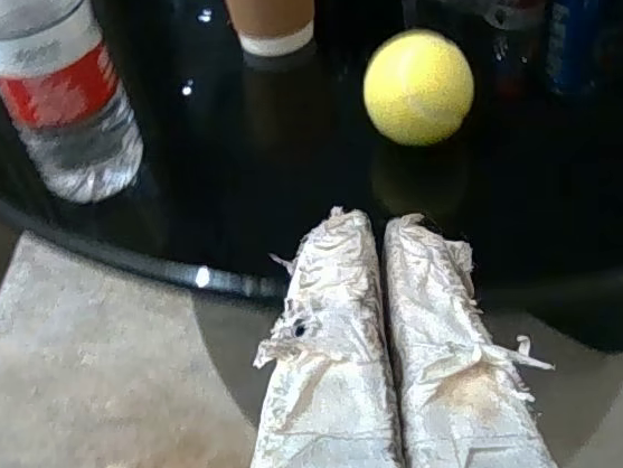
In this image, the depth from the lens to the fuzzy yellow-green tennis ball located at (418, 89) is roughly 421 mm.
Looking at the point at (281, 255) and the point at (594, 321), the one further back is the point at (594, 321).
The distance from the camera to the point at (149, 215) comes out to 446 mm.
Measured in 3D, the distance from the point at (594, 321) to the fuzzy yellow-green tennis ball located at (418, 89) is 497 mm.
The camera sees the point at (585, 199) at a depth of 411 mm.
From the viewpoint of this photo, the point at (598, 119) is 461 mm away.
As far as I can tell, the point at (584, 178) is 425 mm from the camera.
